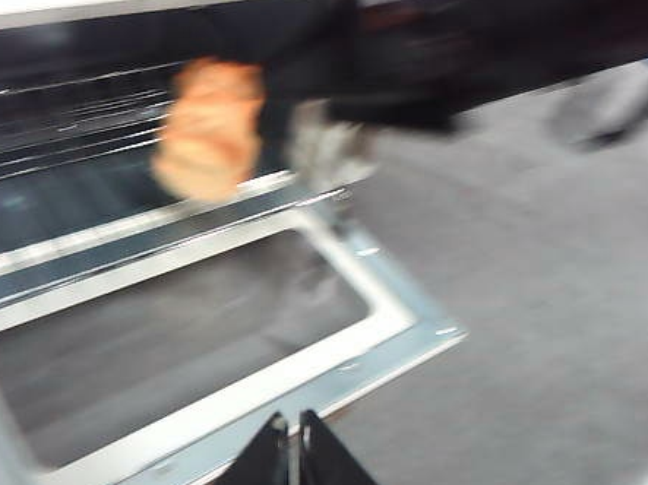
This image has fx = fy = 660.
When you look at this photo, can you tell me which of the two, point <245, 469> or point <350, 383>, is positioned farther away from the camera that took it? Reply in plain English.
=> Point <350, 383> is further.
If I'm looking through this camera, how far away is point <347, 149>? Roughly is fine. Reply in plain English.
=> Depth: 19in.
What distance separates point <240, 164> from the camera? Roughly is fine. Reply in plain English.
=> Its depth is about 15in.
Which has more distance from the camera: point <214, 154> or point <88, 111>? Reply in plain English.
=> Point <88, 111> is deeper.
what depth is point <555, 436> at
Roughly is fine. Reply in plain English.
=> That's 17in.
